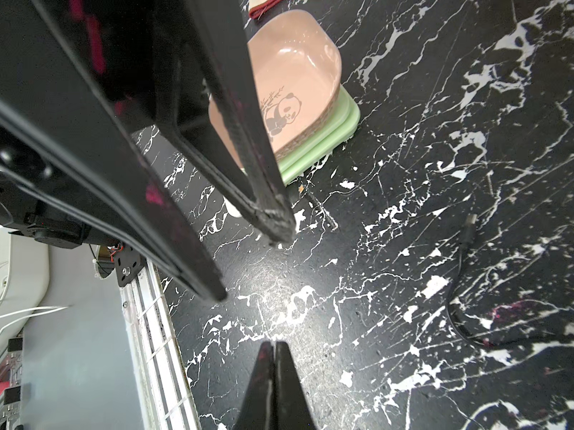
* **measured depth of the pink rounded-square dish at (296, 67) (meters):** 0.263
* **measured depth of pixel (96, 254) (meters):** 0.460
* **measured depth of pixel (474, 340) (meters):** 0.178
